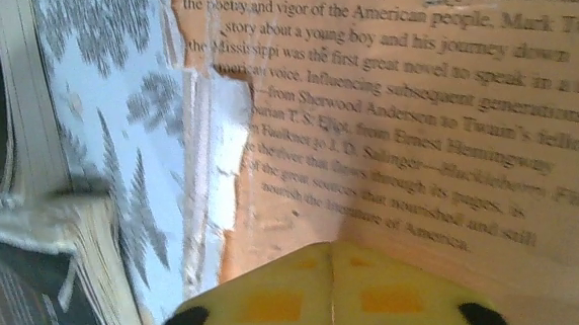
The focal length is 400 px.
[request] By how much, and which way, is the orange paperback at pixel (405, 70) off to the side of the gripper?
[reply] right: 1.6 cm
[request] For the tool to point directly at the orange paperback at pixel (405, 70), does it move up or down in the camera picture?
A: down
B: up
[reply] B
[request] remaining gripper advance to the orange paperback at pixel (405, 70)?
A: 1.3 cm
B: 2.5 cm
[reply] A
